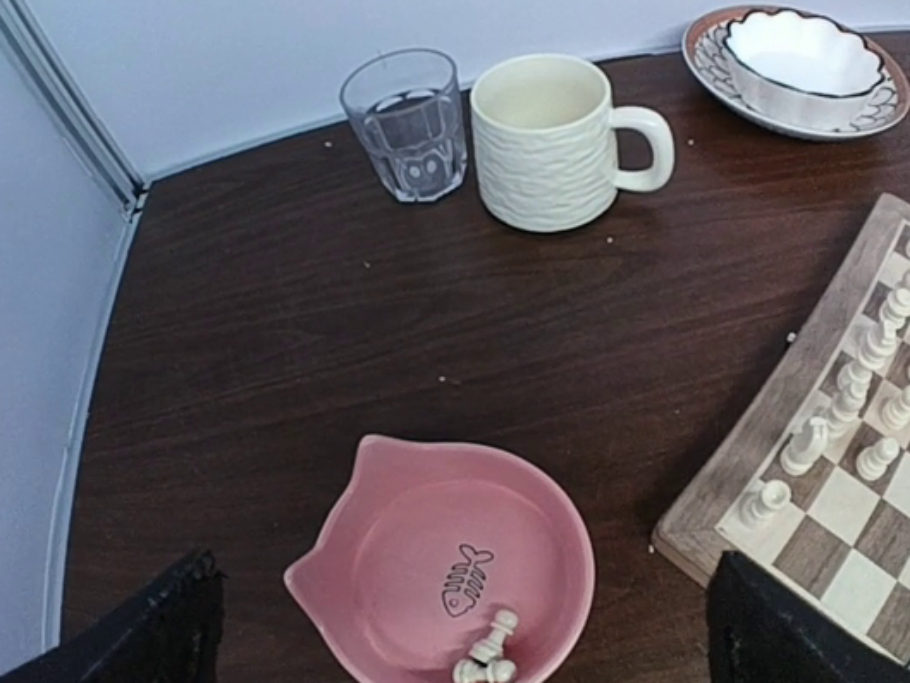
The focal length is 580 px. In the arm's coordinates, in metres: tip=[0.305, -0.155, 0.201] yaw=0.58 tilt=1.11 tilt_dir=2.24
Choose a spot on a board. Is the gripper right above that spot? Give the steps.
Board: at (890, 554)
Going straight down, the gripper lands at: (530, 649)
Offset right in the image ≈ 0.174 m
Offset up in the image ≈ 0.016 m
Image right, in the arm's axes = (cos(yaw), sin(yaw)) = (cos(0.58), sin(0.58)) = (0.836, 0.548)
Image up, in the arm's axes = (-sin(yaw), cos(yaw)) = (-0.548, 0.836)
Move = offset right × image right + offset up × image up = 0.174 × (0.836, 0.548) + 0.016 × (-0.548, 0.836) = (0.137, 0.109) m
New position = tip + move = (0.305, -0.155) + (0.137, 0.109) = (0.442, -0.046) m
Distance to move = √(0.137² + 0.109²) = 0.175 m
Lined up (within 0.02 m)? 0.175 ≥ 0.02, so no
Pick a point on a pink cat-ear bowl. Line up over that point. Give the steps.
Pink cat-ear bowl: at (442, 534)
Going straight down, the gripper lands at: (530, 649)
Offset right in the image ≈ -0.043 m
Offset up in the image ≈ 0.060 m
Image right, in the arm's axes = (cos(yaw), sin(yaw)) = (cos(0.58), sin(0.58)) = (0.836, 0.548)
Image up, in the arm's axes = (-sin(yaw), cos(yaw)) = (-0.548, 0.836)
Move = offset right × image right + offset up × image up = -0.043 × (0.836, 0.548) + 0.060 × (-0.548, 0.836) = (-0.069, 0.027) m
New position = tip + move = (0.305, -0.155) + (-0.069, 0.027) = (0.236, -0.128) m
Distance to move = √((-0.069)² + 0.027²) = 0.074 m
Lined up already (within 0.02 m)? 0.074 ≥ 0.02, so no
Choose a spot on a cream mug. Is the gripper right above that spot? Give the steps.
Cream mug: at (570, 171)
Going straight down, the gripper lands at: (530, 649)
Offset right in the image ≈ 0.041 m
Offset up in the image ≈ 0.259 m
Image right, in the arm's axes = (cos(yaw), sin(yaw)) = (cos(0.58), sin(0.58)) = (0.836, 0.548)
Image up, in the arm's axes = (-sin(yaw), cos(yaw)) = (-0.548, 0.836)
Move = offset right × image right + offset up × image up = 0.041 × (0.836, 0.548) + 0.259 × (-0.548, 0.836) = (-0.108, 0.239) m
New position = tip + move = (0.305, -0.155) + (-0.108, 0.239) = (0.197, 0.084) m
Distance to move = √((-0.108)² + 0.239²) = 0.262 m
Lined up (within 0.02 m)? 0.262 ≥ 0.02, so no
